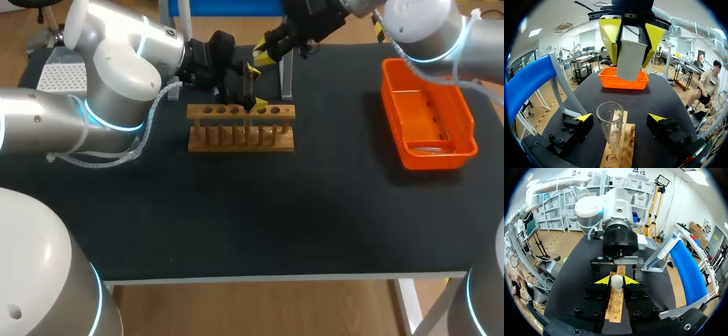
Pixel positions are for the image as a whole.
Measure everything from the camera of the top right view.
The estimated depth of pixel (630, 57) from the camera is 77 mm.
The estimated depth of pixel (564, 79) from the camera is 173 mm.
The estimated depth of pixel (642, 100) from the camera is 360 mm.
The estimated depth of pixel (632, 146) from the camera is 166 mm.
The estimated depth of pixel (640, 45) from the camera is 71 mm.
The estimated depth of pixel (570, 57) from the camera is 2654 mm.
